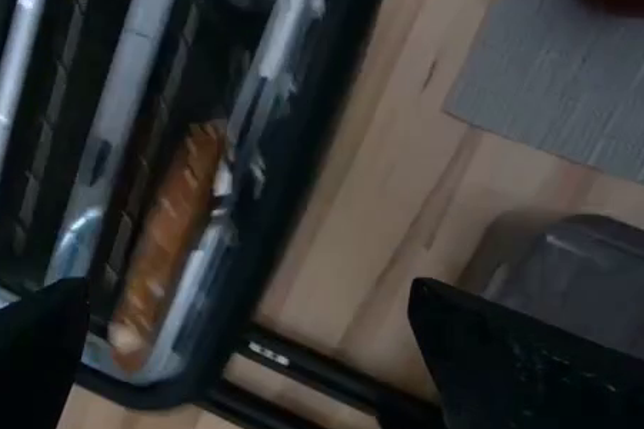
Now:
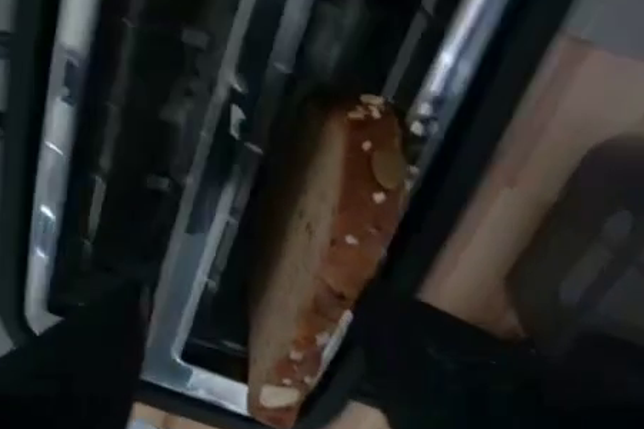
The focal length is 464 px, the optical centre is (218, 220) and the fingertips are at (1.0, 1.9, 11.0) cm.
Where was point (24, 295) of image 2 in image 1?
out of view
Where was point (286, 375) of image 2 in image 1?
[126, 314]
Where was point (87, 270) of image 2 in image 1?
[19, 256]
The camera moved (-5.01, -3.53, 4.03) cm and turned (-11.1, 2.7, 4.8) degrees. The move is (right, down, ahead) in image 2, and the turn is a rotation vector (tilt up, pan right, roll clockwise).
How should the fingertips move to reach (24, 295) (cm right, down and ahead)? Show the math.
Match in image 1: out of view, so can't triangulate
Depth ≈ 14.9 cm
Right of the camera = (x - centre x) * depth / focal length = (24 - 218) * 14.9 / 464 = -6.2 cm
Down from the camera = (y - centre y) * depth / focal length = (295 - 220) * 14.9 / 464 = 2.4 cm
From the fingertips = (right, down, depth) - fingertips = (-6.2, 2.4, 14.9) - (1.0, 1.9, 11.0) = (-7.2, 0.5, 3.9) cm
Between the fingers? no
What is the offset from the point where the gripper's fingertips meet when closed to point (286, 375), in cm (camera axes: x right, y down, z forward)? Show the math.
Match in image 1: (126, 314)
Lens distortion: small
Corrected for the turn = (126, 314) rotated by (11.1, -2.7, -4.8) degrees = (110, 232)
Disparity in x = 110 - 286 = -176 px
Pixels from centre = 110 - 218 = -108 px
Depth = (focal length * move right - pixels from centre * move ahead) / disparity = (464 * (-5.01) - (-108) * 4.03) / (-176) = (-2324.64 - (-435.24)) / (-176) = -1889.4 / (-176) = 10.7 cm
Right of the camera = (x - centre x) * depth / focal length = (286 - 218) * 10.7 / 464 = 1.6 cm
Down from the camera = (y - centre y) * depth / focal length = (375 - 220) * 10.7 / 464 = 3.6 cm
From the fingertips = (right, down, depth) - fingertips = (1.6, 3.6, 10.7) - (1.0, 1.9, 11.0) = (0.6, 1.7, -0.3) cm
Between the fingers? maybe
